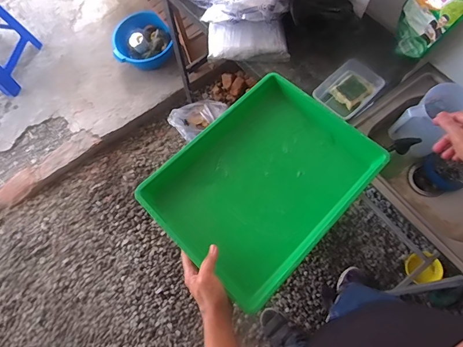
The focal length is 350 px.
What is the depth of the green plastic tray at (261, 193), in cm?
68.1
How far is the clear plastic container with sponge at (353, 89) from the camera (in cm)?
92.5
